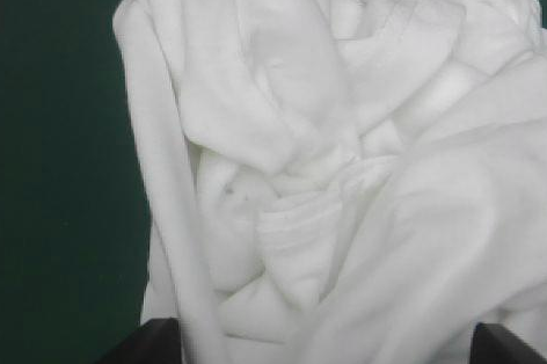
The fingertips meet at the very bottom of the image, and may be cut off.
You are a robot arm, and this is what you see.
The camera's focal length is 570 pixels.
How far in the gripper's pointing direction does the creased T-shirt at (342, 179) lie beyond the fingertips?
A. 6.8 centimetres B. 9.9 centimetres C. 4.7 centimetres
C.
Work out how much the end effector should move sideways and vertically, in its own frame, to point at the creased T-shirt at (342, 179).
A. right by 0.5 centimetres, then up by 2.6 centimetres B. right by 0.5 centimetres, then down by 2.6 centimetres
A.
